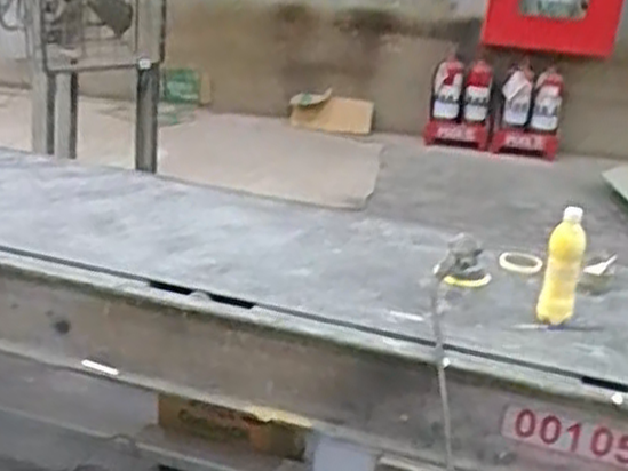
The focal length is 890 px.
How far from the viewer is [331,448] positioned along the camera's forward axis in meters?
1.609

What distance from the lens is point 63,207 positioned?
210.8 cm

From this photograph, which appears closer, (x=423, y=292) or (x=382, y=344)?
(x=382, y=344)

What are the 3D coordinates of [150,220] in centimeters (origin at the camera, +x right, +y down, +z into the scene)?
(-35.9, -3.4, 193.0)

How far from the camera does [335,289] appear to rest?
68.28 inches

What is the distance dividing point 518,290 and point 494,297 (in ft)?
0.176

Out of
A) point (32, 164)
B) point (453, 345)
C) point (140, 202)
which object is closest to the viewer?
point (453, 345)

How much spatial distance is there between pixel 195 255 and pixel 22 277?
377 millimetres

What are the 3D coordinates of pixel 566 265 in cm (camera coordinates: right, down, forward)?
(44.3, 5.3, 157.4)

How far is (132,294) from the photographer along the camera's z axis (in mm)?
1676

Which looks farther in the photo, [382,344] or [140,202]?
[140,202]

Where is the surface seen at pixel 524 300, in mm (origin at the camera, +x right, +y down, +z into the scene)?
(400, 123, 1703)

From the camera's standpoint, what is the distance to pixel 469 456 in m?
1.554

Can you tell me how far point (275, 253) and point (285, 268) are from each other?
0.052 m

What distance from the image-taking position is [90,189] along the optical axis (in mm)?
2134

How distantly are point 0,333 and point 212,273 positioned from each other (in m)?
0.495

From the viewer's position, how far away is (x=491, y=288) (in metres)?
1.761

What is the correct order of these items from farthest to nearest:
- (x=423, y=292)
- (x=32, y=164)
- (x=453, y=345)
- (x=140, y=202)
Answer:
(x=32, y=164) → (x=140, y=202) → (x=423, y=292) → (x=453, y=345)

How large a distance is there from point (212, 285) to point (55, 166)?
31.07 inches

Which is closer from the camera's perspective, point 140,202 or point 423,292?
point 423,292

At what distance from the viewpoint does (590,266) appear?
1814 mm

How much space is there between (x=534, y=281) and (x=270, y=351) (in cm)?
56.2

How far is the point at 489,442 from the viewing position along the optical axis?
1.545 meters
